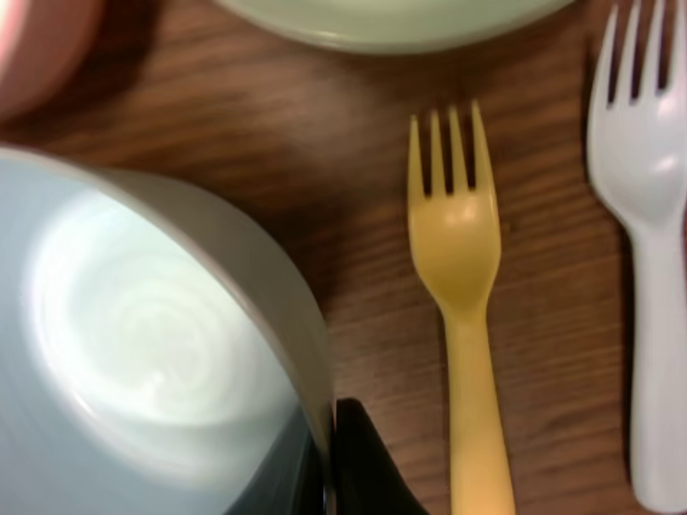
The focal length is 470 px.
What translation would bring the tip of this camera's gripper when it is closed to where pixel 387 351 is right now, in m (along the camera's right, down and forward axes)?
(0.019, -0.003, 0.060)

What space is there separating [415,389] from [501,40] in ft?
0.36

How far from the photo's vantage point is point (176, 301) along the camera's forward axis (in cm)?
13.1

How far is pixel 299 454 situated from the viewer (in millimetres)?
69

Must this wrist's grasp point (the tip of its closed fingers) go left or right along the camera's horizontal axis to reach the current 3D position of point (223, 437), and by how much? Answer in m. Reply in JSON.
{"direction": "left", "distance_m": 0.031}

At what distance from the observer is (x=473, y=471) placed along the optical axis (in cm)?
15.8

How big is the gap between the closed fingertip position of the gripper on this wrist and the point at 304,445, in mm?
24

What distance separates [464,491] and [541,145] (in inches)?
4.59

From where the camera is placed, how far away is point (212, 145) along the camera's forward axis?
137 mm

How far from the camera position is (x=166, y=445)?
13.6 cm

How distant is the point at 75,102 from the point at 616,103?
0.15 m

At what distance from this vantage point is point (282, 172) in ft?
0.45

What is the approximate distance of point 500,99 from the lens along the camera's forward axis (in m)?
0.13

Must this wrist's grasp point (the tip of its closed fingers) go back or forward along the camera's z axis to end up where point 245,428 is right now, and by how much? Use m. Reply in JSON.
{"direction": "forward", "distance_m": 0.039}

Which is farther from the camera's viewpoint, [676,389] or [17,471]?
[676,389]

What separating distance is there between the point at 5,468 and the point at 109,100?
106mm

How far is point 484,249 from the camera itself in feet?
0.44

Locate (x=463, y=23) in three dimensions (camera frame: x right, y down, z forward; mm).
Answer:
(31, -60, 121)

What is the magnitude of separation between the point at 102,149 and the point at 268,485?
4.72 inches

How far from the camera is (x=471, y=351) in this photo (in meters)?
0.14

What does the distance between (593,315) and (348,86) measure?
0.10 metres

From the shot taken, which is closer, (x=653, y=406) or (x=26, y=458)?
(x=26, y=458)

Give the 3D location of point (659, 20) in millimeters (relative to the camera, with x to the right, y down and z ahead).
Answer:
(78, -59, 117)

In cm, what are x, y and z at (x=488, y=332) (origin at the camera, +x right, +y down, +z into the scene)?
(4.6, 2.4, 15.0)
